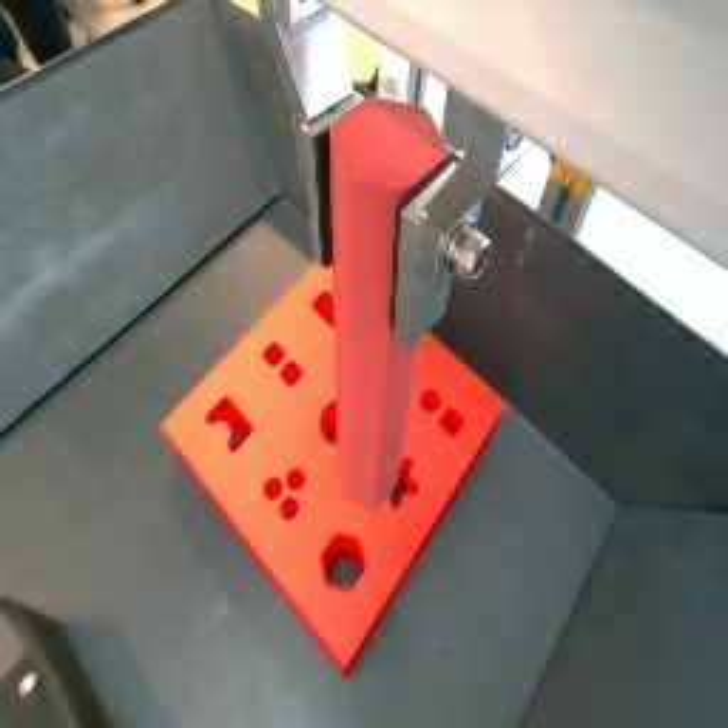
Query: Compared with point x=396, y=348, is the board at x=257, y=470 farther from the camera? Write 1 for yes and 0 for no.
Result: 1
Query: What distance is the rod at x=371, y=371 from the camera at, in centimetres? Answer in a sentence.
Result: The distance from the camera to the rod at x=371, y=371 is 16.3 centimetres.
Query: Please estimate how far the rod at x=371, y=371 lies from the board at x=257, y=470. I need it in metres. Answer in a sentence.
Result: The 3D distance between the rod at x=371, y=371 and the board at x=257, y=470 comes to 0.255 metres.
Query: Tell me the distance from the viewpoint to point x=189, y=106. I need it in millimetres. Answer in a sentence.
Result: From where the picture was taken, point x=189, y=106 is about 541 millimetres away.
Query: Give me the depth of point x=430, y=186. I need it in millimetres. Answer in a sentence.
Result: The camera sees point x=430, y=186 at a depth of 114 millimetres.
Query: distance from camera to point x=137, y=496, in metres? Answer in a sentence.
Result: The depth of point x=137, y=496 is 0.430 metres.
